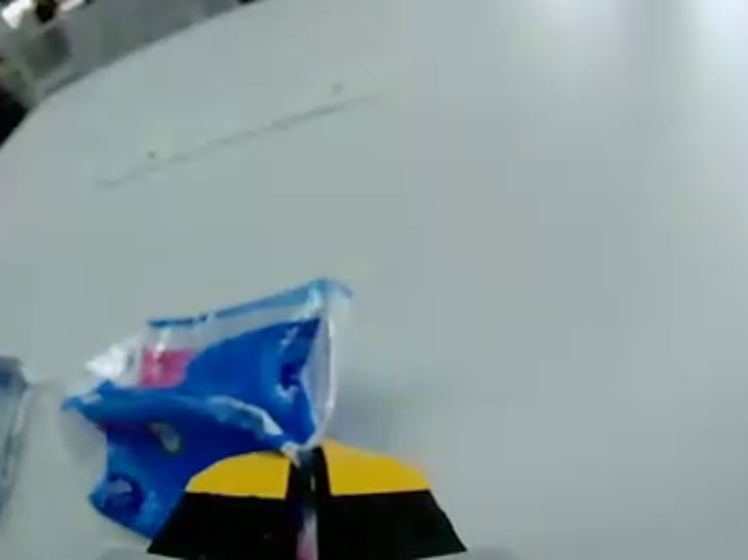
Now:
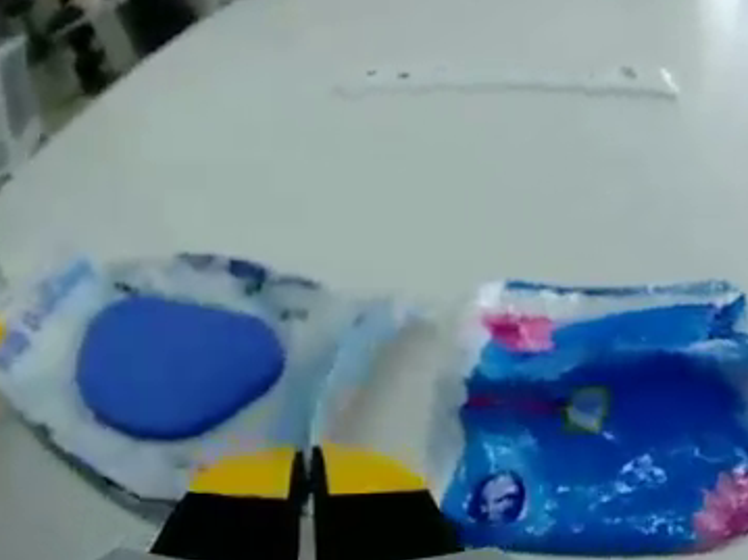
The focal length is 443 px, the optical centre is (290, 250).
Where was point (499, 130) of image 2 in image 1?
[215, 185]
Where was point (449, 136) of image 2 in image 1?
[177, 203]
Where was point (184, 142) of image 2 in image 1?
[5, 257]
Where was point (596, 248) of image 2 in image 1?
[274, 262]
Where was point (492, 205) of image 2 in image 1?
[200, 252]
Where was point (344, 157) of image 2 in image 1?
[107, 243]
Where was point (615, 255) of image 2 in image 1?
[289, 262]
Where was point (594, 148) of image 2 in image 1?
[288, 176]
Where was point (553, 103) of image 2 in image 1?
[263, 145]
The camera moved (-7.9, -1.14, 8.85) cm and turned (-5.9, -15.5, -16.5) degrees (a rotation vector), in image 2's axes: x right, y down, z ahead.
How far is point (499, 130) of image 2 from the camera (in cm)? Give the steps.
Same point in image 1: (215, 185)
Lens distortion: too large to triangulate
Depth by eye: about 25.4 cm
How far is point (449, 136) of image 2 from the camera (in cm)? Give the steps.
Same point in image 1: (177, 203)
Lens distortion: too large to triangulate
Depth by eye: about 26.4 cm
